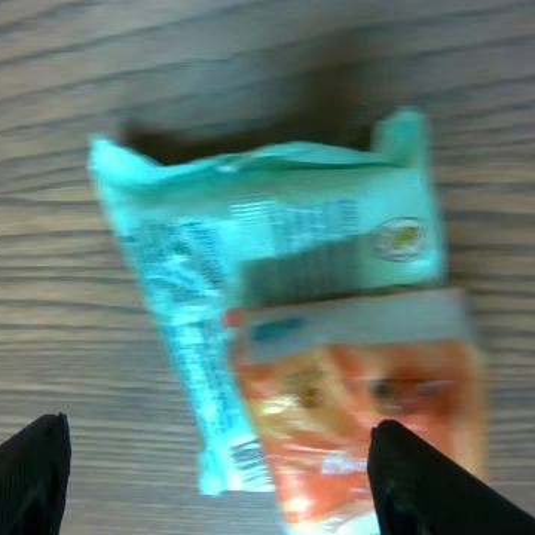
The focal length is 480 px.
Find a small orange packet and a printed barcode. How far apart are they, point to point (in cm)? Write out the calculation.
Small orange packet: pixel (348, 363), depth ≈ 10.0 cm
Printed barcode: pixel (245, 452), depth ≈ 14.9 cm
Gap across the image ≈ 4.2 cm
Depth gap = 14.9 - 10.0 = 4.9 cm
Total distance = √(gap across the image² + depth gap²) = √(4.2² + 4.9²) = 6.5 cm
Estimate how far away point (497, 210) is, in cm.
12.8
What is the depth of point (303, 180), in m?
0.10
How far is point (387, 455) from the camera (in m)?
0.09
